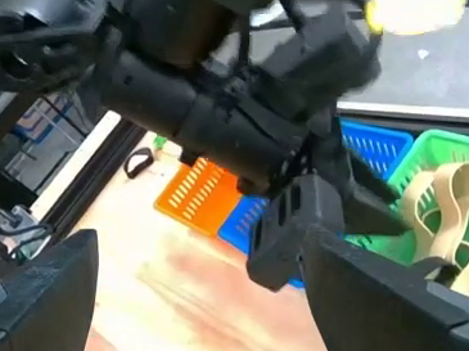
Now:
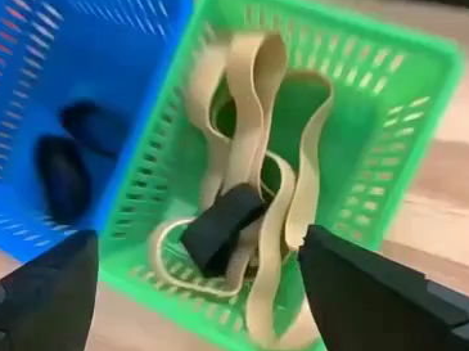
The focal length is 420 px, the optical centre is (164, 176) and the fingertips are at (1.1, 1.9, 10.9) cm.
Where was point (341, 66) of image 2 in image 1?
out of view
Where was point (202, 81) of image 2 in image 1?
[414, 189]
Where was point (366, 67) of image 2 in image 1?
out of view
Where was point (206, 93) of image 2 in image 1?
[416, 195]
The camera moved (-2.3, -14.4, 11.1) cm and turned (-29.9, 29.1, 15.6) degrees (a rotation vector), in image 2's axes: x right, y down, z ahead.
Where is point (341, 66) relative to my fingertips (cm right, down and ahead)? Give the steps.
Match in image 1: out of view, so can't triangulate
Estimated depth ≈ 20.4 cm
Right of the camera = (x − centre x) × depth / focal length = (341 − 164) × 20.4 / 420 = 8.6 cm
Down from the camera = (y − centre y) × depth / focal length = (66 − 176) × 20.4 / 420 = -5.3 cm
Offset = (right, down, depth) − fingertips = (8.6, -5.3, 20.4) − (1.1, 1.9, 10.9) = (7.5, -7.2, 9.5) cm
Would closing now pinch that exact spot? no
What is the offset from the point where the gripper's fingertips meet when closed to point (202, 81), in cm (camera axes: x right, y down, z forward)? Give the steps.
Match in image 1: (414, 189)
Lens distortion: small
Without the rotation = (414, 189) rotated by (29.9, -29.1, -15.6) degrees = (155, -77)
Parallax in y = -77 − 81 = -158 px
Pixels from centre = -77 − 176 = -253 px
Depth = (focal length × move down − pixels from centre × move ahead) / parallax = (420 × (-14.4) − (-253) × 11.1) / (-158) = (-6048 − (-2808.3)) / (-158) = -3239.7 / (-158) = 20.5 cm
Right of the camera = (x − centre x) × depth / focal length = (202 − 164) × 20.5 / 420 = 1.9 cm
Down from the camera = (y − centre y) × depth / focal length = (81 − 176) × 20.5 / 420 = -4.6 cm
Offset = (right, down, depth) − fingertips = (1.9, -4.6, 20.5) − (1.1, 1.9, 10.9) = (0.8, -6.5, 9.6) cm
Would closing now pinch that exact spot? no
